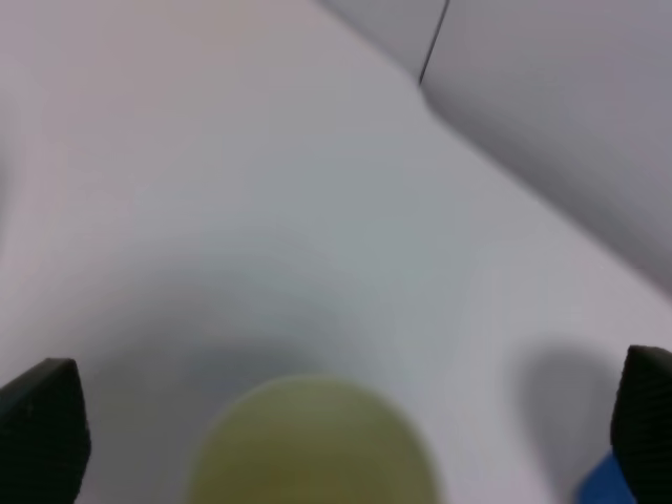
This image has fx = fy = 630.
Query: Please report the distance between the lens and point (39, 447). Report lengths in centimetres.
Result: Approx. 10.1 cm
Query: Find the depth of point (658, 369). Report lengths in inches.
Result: Approx. 4.3 in
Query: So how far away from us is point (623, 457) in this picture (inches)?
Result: Approx. 4.7 in
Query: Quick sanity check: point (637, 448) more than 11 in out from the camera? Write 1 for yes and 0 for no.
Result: 0
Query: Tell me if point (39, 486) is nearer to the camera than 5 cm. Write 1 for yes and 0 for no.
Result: 0
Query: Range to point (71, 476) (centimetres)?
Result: Approx. 11.3 cm
